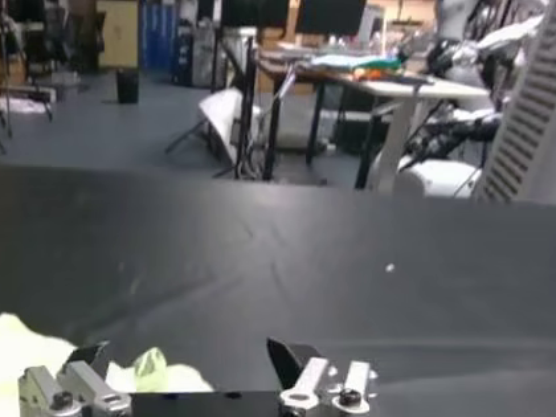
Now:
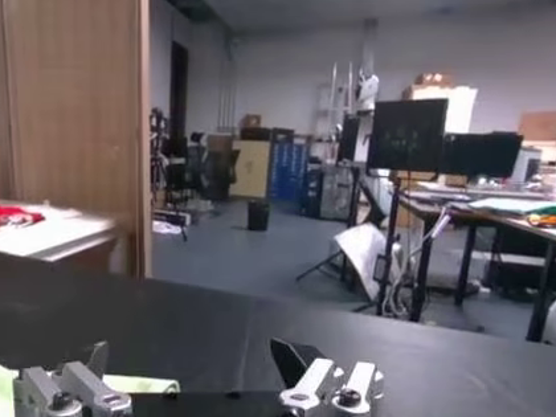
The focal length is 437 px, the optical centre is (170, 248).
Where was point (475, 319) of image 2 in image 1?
[320, 174]
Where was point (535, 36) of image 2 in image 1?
out of view
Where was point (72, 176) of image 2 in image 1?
out of view
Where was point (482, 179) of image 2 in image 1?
[332, 38]
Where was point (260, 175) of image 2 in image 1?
[130, 41]
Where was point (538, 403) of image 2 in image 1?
[290, 241]
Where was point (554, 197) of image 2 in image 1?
[380, 53]
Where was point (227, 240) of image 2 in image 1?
[96, 115]
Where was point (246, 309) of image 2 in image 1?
[39, 181]
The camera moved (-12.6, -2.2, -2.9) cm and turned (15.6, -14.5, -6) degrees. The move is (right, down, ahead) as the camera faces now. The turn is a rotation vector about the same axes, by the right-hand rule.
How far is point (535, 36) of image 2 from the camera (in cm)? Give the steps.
Same point in image 1: out of view, so can't triangulate
Estimated depth ≈ 605.9 cm
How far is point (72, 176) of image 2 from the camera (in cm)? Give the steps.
Same point in image 1: out of view, so can't triangulate
Estimated depth ≈ 163.6 cm
